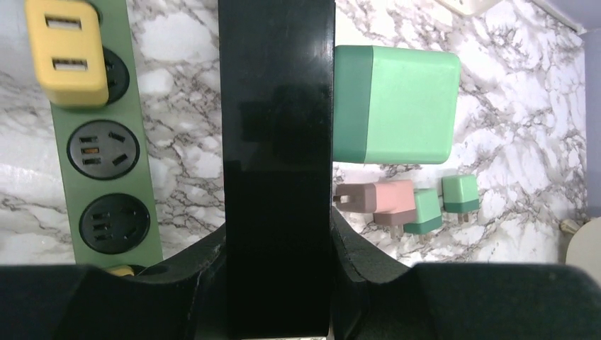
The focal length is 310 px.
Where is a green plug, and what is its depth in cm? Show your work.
Location: (395, 83)
Edges: (395, 163), (397, 48)
Span in the image = √((397 - 395)² + (163 - 48)²) = 115 px
Physical span ≈ 3.9 cm
Distance from the camera = focal length · physical span / span in the image = 310 · 3.9 / 115 = 10.5 cm
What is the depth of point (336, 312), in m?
0.09
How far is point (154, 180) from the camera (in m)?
0.22
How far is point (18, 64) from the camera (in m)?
0.18
